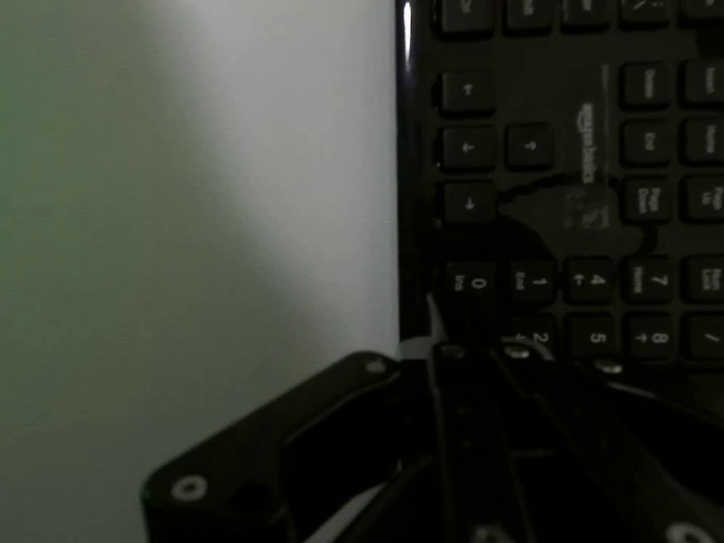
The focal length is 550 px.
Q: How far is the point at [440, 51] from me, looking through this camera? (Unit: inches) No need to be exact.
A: 7
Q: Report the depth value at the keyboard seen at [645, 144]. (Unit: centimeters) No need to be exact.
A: 19
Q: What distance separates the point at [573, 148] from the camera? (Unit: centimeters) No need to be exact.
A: 19
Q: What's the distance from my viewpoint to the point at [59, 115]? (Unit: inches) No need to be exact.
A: 8
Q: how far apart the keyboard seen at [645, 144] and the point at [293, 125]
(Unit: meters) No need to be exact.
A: 0.12
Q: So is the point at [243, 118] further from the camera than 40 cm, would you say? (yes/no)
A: No
